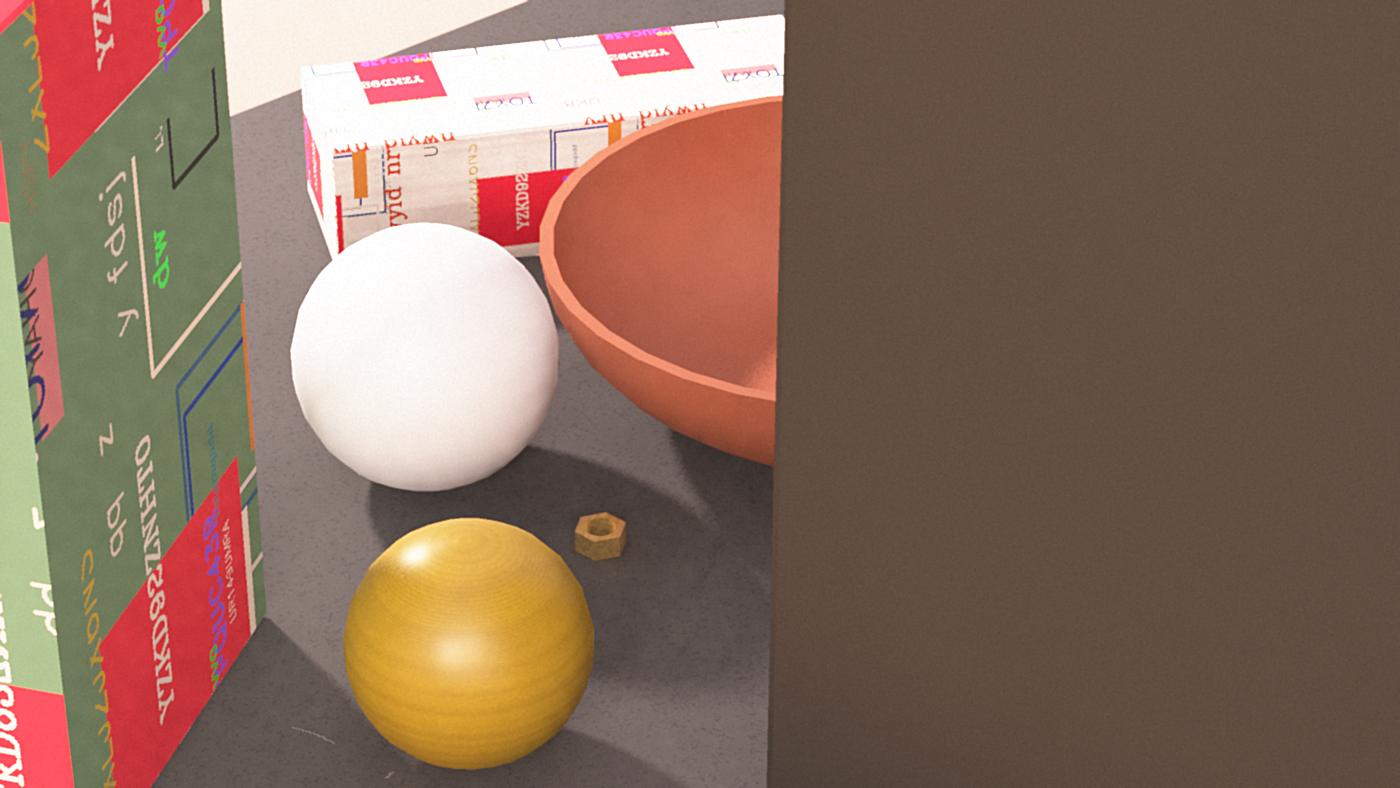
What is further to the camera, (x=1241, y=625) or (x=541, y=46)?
(x=541, y=46)

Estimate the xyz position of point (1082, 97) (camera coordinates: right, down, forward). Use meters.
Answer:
(0.050, -0.039, 0.442)

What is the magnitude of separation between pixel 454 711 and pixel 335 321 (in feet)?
0.366

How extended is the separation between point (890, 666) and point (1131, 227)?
0.097 metres

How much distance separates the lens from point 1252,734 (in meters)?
0.467

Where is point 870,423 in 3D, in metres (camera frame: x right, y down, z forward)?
(0.025, 0.004, 0.496)

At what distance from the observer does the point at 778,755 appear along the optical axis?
54.2 cm

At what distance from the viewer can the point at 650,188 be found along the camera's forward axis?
0.792 metres

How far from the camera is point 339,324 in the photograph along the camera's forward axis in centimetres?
70.0

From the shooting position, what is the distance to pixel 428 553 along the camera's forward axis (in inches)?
24.76

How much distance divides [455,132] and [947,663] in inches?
12.70

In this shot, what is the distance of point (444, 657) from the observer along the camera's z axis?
0.620 meters

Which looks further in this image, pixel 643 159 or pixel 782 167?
pixel 643 159

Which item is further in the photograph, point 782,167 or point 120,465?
point 120,465

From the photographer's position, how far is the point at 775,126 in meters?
0.806

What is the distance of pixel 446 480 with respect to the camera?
0.712 meters

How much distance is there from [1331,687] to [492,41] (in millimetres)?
503

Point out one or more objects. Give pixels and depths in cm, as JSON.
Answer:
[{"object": "nut", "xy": [600, 536], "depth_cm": 70.7}]
